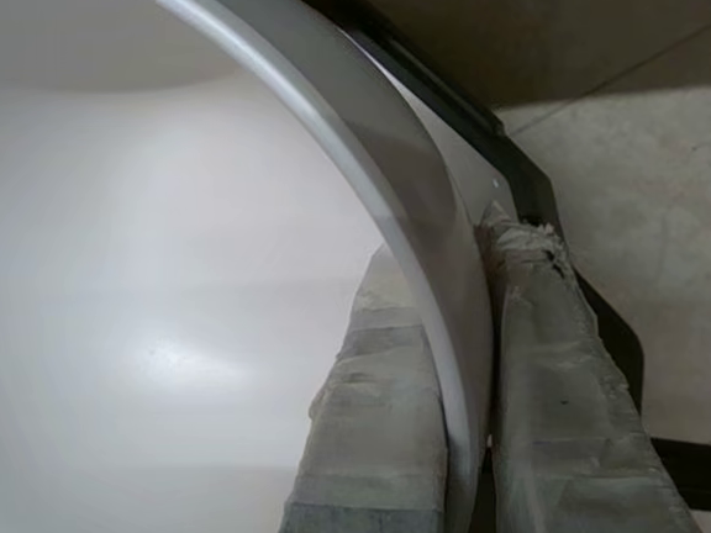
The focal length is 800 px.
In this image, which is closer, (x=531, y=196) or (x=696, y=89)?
(x=531, y=196)

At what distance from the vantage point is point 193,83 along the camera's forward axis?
0.416ft

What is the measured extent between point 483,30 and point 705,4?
0.173 meters

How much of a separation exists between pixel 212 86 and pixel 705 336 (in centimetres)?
66.6

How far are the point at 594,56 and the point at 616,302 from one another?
21.9 centimetres

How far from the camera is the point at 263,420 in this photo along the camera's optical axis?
0.544 feet

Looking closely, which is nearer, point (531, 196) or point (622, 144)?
point (531, 196)

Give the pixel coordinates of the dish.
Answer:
(70, 262)

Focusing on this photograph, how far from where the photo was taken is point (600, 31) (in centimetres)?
63.4

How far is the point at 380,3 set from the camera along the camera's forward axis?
0.682m

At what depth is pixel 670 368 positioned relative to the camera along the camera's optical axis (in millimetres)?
718

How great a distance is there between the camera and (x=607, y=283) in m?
0.708

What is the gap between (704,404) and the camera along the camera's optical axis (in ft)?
2.362

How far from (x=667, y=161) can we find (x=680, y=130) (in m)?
0.027

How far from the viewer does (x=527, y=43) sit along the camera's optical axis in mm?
656

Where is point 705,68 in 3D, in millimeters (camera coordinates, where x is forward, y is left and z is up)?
(618, -277, 156)

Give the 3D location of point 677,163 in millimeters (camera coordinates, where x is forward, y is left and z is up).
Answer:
(650, -267, 85)
